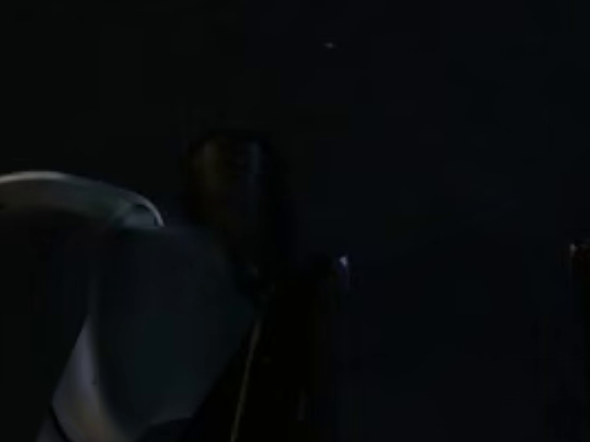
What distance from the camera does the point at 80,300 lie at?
28.2 centimetres

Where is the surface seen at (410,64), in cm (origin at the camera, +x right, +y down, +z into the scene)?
(8.2, -11.0, 61.4)

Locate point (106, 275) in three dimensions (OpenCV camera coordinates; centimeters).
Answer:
(-6.5, 1.8, 32.2)

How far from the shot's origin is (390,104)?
2.039 feet

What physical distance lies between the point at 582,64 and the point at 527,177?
8.8 centimetres

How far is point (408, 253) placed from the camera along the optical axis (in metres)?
0.638

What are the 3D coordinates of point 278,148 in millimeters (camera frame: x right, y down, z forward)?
(-11, -53, 638)

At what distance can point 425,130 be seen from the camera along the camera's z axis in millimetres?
622

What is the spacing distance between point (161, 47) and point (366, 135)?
159mm

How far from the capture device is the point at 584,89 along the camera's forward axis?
603mm

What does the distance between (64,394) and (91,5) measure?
40.9 centimetres

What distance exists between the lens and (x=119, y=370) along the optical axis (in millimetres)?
311

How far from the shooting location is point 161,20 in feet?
2.069

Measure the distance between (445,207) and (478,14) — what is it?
0.139m

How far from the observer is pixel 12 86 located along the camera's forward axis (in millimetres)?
651

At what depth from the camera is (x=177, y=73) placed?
0.637 meters
